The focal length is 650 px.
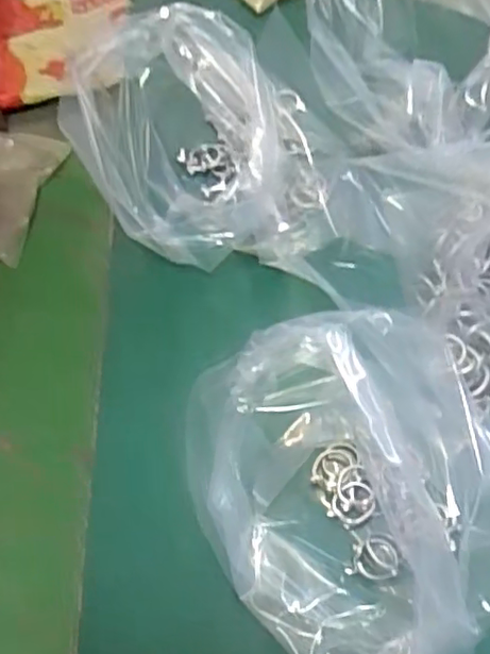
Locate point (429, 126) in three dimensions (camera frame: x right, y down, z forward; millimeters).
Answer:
(109, -111, 403)

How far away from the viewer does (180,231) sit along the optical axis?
40.8cm

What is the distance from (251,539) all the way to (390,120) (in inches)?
10.17

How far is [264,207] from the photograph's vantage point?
1.331ft

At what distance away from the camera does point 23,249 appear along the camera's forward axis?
1.46 metres

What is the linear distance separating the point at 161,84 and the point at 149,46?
0.139ft

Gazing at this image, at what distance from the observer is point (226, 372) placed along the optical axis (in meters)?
0.27

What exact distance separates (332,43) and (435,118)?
0.228ft

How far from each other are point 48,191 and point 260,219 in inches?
47.65

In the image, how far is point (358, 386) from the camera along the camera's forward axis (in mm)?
227

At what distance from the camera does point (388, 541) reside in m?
0.31

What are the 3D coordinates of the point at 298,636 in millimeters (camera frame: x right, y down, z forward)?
(24, 142, 276)

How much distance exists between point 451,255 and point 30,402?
1037 millimetres

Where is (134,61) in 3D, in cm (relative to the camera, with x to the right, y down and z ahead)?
(-6.7, -16.4, 48.8)

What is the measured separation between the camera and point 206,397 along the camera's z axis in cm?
27.4

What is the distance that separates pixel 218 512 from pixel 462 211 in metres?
0.23

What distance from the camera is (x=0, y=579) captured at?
3.394 ft

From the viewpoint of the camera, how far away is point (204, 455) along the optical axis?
0.937 ft
